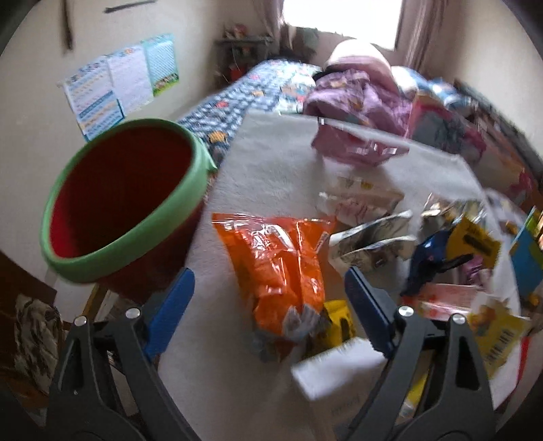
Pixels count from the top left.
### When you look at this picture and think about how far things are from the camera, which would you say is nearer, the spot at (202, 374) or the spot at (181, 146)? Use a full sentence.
For the spot at (202, 374) versus the spot at (181, 146), closer to the camera is the spot at (202, 374).

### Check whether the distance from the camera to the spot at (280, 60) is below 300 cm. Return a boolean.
true

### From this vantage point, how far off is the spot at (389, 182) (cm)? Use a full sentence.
The z-distance from the camera to the spot at (389, 182) is 26.8 cm.

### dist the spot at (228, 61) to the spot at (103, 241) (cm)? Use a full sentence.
The segment joining the spot at (228, 61) and the spot at (103, 241) has a length of 287.8 cm.

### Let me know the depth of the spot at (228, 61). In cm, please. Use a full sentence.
The distance from the camera to the spot at (228, 61) comes out to 223.5 cm.

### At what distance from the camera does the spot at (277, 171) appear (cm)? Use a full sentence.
The z-distance from the camera to the spot at (277, 171) is 26.4 cm.

